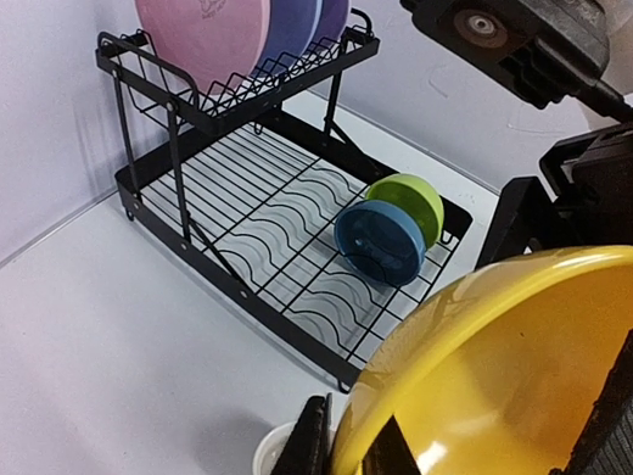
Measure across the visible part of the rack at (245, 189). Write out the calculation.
Real size ≈ 34.4 cm
Edge pixels: (186, 262), (370, 32)
Size in pixels = √((370 - 186)² + (262 - 32)²) = 295 px
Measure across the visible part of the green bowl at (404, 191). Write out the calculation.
Real size ≈ 9.5 cm
Edge pixels: (383, 179), (442, 228)
Size in pixels = √((442 - 383)² + (228 - 179)²) = 77 px
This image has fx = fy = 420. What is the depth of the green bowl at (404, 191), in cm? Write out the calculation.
Distance from the camera = focal length · real size / size in pixels = 420 · 9.5 / 77 = 51.8 cm
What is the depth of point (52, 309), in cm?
40.6
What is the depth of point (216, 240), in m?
0.50
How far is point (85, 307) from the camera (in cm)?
42.0
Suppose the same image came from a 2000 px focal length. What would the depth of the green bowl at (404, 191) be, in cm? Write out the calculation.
Distance from the camera = focal length · real size / size in pixels = 2000 · 9.5 / 77 = 246.8 cm
